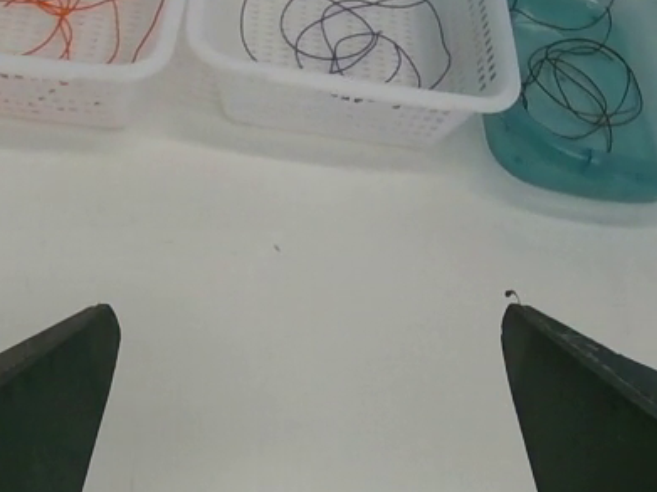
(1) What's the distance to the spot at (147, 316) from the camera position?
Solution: Roughly 47.1 centimetres
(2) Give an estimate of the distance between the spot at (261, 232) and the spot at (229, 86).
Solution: Roughly 11.7 centimetres
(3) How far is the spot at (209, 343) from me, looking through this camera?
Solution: Roughly 47.1 centimetres
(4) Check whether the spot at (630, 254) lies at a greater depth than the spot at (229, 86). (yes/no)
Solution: Yes
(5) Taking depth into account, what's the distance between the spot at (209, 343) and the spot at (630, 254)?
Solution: Roughly 38.6 centimetres
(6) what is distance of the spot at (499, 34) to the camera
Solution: Roughly 55.4 centimetres
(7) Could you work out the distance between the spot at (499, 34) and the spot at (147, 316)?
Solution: Roughly 36.7 centimetres
